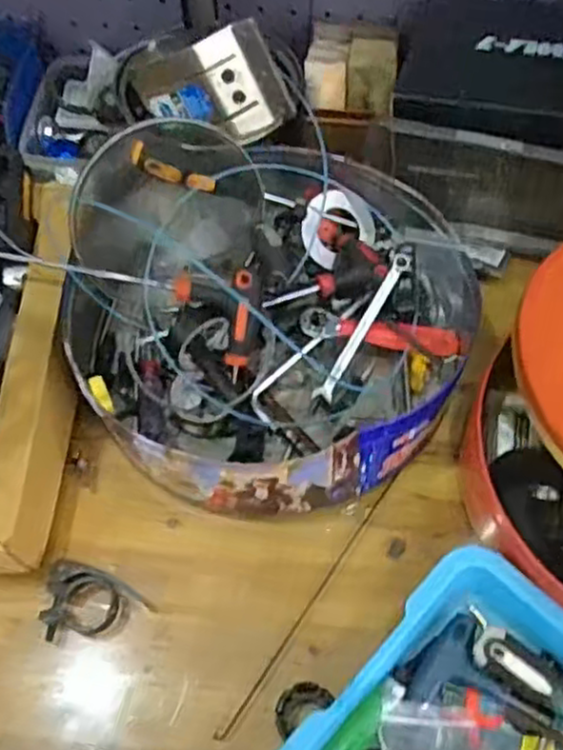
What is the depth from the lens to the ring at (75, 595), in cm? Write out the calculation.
Edge pixels: (40, 610), (155, 610)
True span across the view ≈ 7.8 cm
Span in pixels = 155 - 40 = 115 px
Focal length ≈ 730 px
Distance from the camera = focal length · true span / span in pixels = 730 · 7.8 / 115 = 49.5 cm
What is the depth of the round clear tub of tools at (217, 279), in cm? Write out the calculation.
Edge pixels: (62, 316), (481, 316)
True span across the view ≈ 33.0 cm
Span in pixels = 481 - 62 = 419 px
Distance from the camera = focal length · true span / span in pixels = 730 · 33.0 / 419 = 57.5 cm
